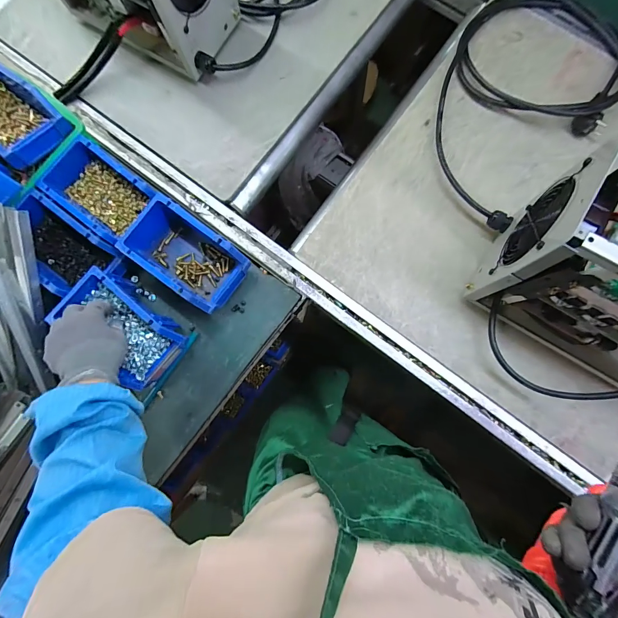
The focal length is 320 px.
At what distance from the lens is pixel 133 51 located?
579 mm

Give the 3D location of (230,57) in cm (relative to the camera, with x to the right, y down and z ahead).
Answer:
(-14.0, -45.1, 57.9)

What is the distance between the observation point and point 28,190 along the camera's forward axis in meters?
0.48

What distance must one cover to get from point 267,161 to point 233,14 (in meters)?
0.26

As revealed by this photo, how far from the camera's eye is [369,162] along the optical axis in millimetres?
550

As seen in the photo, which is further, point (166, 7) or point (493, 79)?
point (493, 79)

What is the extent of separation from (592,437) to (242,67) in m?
0.84

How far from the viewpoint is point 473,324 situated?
0.50 m

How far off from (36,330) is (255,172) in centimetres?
41.2

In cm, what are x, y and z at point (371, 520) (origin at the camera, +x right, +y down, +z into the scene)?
(4.0, 13.3, 20.2)

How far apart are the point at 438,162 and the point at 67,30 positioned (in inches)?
29.14

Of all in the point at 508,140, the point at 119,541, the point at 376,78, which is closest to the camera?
the point at 119,541

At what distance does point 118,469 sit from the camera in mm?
311

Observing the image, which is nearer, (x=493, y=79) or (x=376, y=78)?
(x=493, y=79)

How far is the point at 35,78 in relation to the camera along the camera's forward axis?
601 millimetres

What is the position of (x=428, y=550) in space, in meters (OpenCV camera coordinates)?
(0.077, 0.153, 0.203)

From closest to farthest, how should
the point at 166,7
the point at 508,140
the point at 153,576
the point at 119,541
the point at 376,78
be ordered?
the point at 153,576, the point at 119,541, the point at 166,7, the point at 508,140, the point at 376,78

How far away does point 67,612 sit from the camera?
0.18 meters

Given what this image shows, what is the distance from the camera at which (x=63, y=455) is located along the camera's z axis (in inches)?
12.46

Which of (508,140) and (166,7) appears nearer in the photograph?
(166,7)

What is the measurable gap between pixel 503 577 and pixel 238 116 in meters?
0.69

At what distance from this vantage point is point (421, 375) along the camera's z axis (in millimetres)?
505

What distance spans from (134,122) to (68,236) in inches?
9.80
